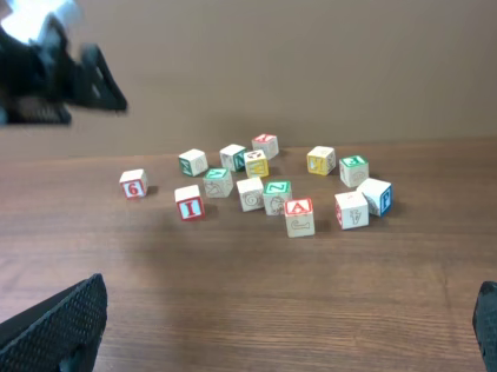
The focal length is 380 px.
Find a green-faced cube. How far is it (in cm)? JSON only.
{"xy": [277, 193], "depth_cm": 45.7}
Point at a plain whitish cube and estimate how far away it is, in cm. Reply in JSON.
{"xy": [249, 185], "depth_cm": 48.0}
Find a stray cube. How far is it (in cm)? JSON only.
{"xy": [373, 188], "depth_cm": 43.9}
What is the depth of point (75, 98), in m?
0.350
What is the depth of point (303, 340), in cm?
30.1
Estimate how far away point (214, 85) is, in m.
0.617
